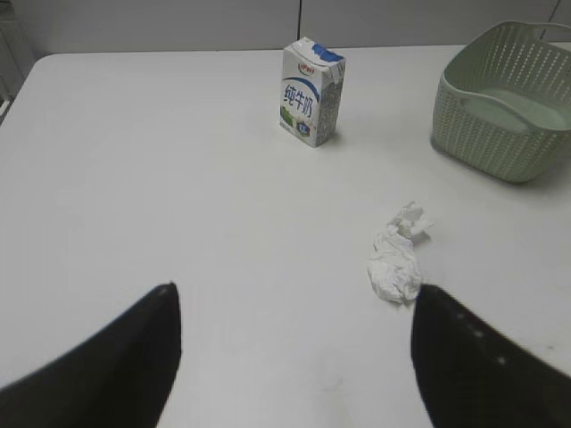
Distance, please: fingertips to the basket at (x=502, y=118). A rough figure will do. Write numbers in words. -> Sixteen inches
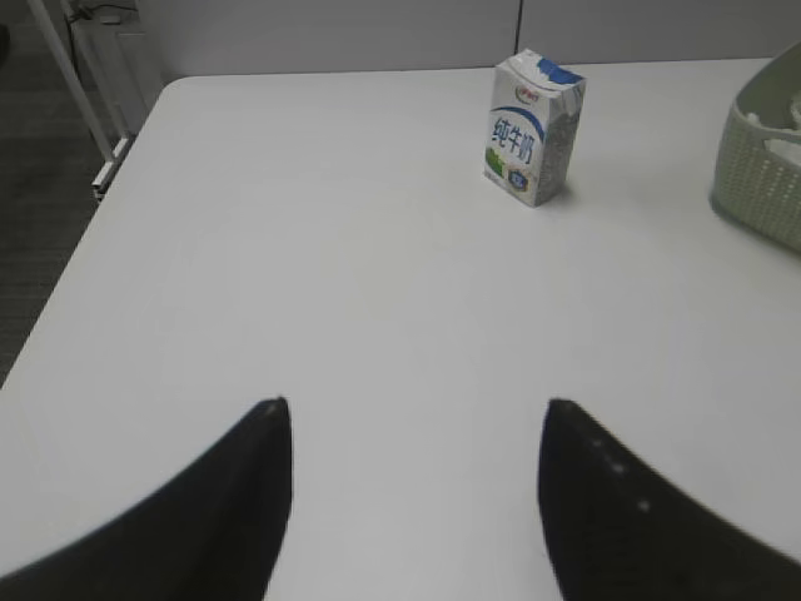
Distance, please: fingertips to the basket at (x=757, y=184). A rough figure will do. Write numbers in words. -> Seventeen inches
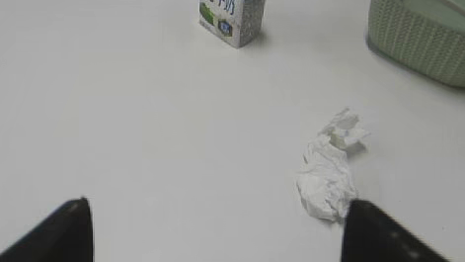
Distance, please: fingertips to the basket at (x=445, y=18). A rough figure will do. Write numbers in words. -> Sixteen inches
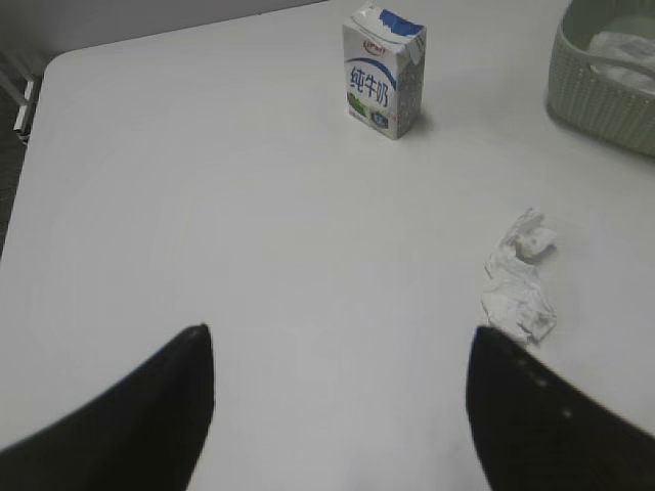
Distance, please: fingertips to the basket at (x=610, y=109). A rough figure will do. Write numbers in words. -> Fifteen inches
